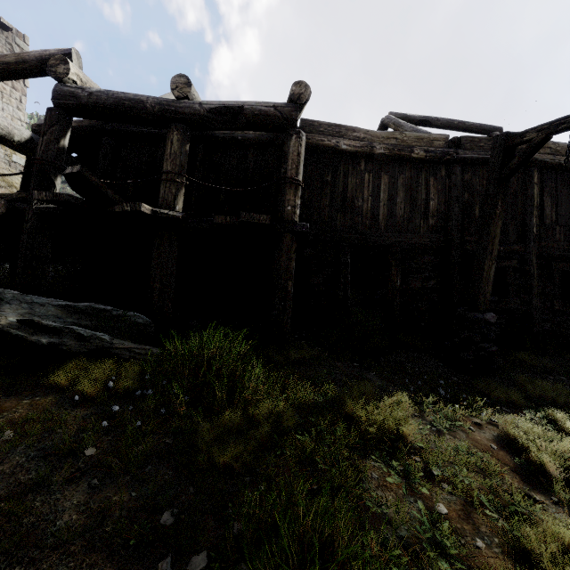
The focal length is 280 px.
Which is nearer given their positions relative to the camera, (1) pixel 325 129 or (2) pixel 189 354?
(2) pixel 189 354

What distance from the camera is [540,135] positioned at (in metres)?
4.85

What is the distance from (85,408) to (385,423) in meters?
3.39

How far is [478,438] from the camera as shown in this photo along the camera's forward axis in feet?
12.1

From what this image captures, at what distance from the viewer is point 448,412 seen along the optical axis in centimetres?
410

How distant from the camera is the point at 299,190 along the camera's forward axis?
18.6 ft

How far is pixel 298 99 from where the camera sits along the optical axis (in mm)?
5484

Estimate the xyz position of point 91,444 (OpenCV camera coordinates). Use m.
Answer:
(-1.78, 1.47, 2.62)

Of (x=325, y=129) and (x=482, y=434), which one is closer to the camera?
(x=482, y=434)

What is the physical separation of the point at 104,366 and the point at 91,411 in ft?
2.10

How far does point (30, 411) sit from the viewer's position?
2.94 meters

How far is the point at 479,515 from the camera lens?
2.51 m

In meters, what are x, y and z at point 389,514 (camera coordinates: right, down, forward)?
(0.88, 1.92, 2.39)

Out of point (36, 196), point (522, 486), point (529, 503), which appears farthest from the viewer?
point (36, 196)

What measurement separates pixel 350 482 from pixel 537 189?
9.84 metres

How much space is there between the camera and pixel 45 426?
2.72 m

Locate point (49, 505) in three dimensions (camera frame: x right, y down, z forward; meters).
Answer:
(-1.67, 1.56, 2.02)

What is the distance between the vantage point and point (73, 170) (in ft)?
14.5

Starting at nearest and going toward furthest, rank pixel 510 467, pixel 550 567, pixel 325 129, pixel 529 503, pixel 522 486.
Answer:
pixel 550 567 < pixel 529 503 < pixel 522 486 < pixel 510 467 < pixel 325 129

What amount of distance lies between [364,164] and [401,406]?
656 cm

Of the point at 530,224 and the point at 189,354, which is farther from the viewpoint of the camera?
the point at 530,224

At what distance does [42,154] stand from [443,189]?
941 cm

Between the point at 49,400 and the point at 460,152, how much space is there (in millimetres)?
10395
